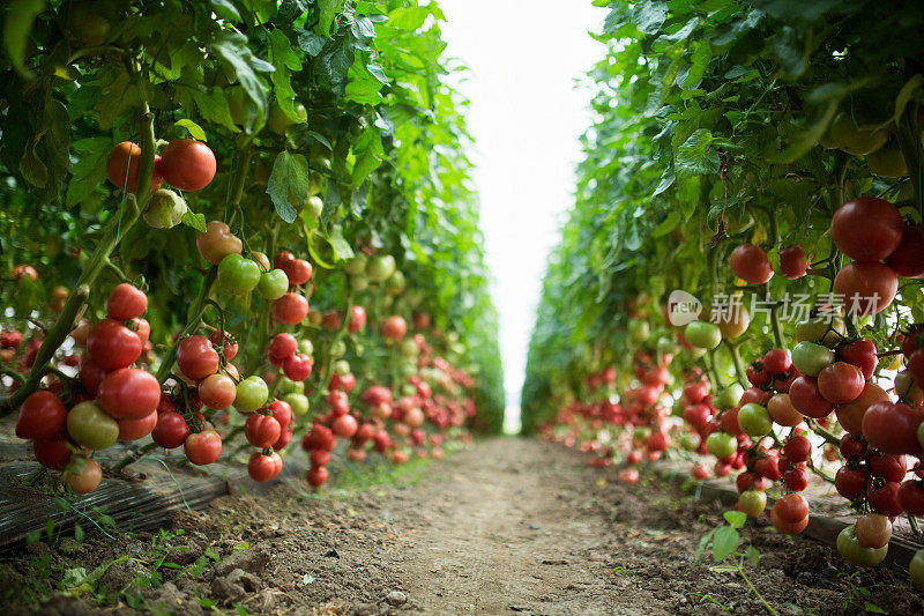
delta depth the green leaf seen at (288,183) vs the red tomato seen at (866,229)?
about 0.171 metres
Looking at this photo, what's the depth of the point at (38,104)?
about 0.706 metres
I want to know how far the point at (867,228) is from the camera.
about 0.651 metres
what depth is the point at (133,398) at
about 0.632 metres
From the camera's point of view, is the point at (189,168) more than 0.34 metres away?
yes
Say how far the red tomato seen at (866,229) is from the green leaf seen at (288,183).
about 0.643 metres
